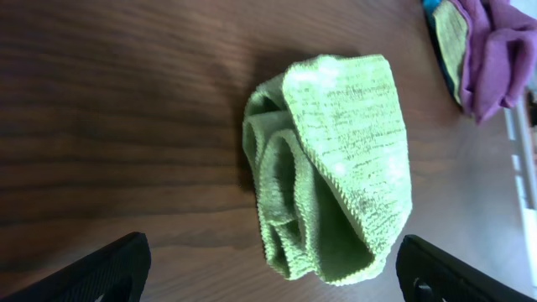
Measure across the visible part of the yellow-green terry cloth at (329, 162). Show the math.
Actual span ≈ 11.9 cm
Opposite edges: (308, 61), (354, 282)
Span in pixels = √((354 − 308)² + (282 − 61)²) = 226 px
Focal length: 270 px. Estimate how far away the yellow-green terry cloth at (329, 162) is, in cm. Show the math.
Depth = focal length × actual span ÷ span in pixels = 270 × 11.9 ÷ 226 = 14.2 cm
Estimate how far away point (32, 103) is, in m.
0.103
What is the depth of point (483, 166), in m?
0.531
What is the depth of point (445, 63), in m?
0.409
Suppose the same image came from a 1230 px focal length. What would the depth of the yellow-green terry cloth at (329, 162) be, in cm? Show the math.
Depth = focal length × actual span ÷ span in pixels = 1230 × 11.9 ÷ 226 = 64.8 cm
